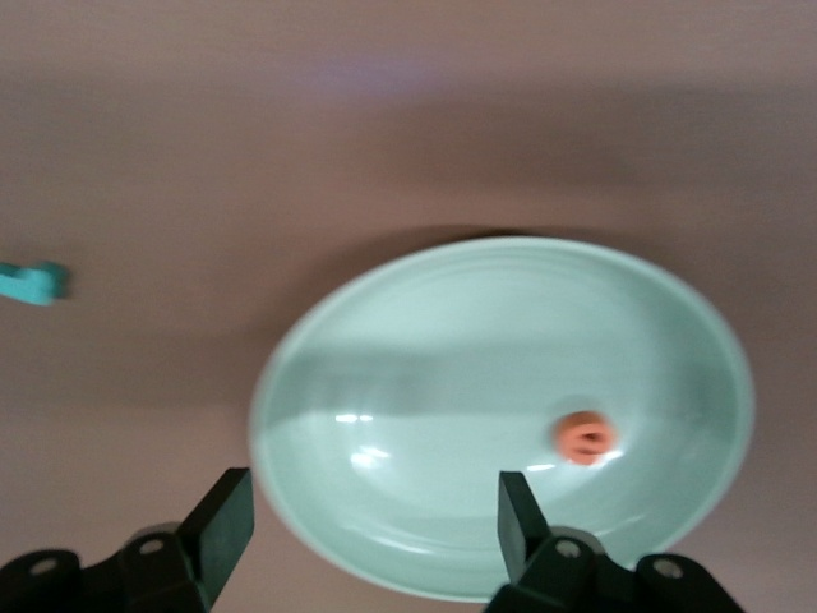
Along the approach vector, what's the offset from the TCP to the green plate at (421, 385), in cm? 4.9cm.
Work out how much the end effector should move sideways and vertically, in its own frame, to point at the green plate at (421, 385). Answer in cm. Right by 1.6cm, then up by 2.2cm.
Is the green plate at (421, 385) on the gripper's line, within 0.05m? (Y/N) Y
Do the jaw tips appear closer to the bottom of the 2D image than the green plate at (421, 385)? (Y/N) Y.
